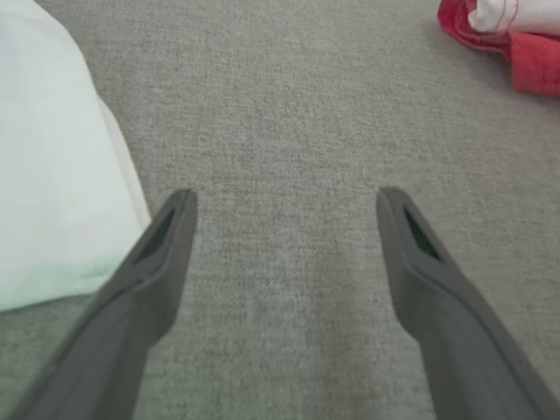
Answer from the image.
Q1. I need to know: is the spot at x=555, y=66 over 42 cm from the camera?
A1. no

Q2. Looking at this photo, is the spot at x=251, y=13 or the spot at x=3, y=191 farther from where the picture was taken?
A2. Between the spot at x=251, y=13 and the spot at x=3, y=191, the greater distance from the camera belongs to the spot at x=251, y=13.

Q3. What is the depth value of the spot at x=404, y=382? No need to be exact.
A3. From the viewpoint of this photo, the spot at x=404, y=382 is 11 cm away.

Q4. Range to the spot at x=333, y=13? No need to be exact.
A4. From the look of it, the spot at x=333, y=13 is 21 cm from the camera.

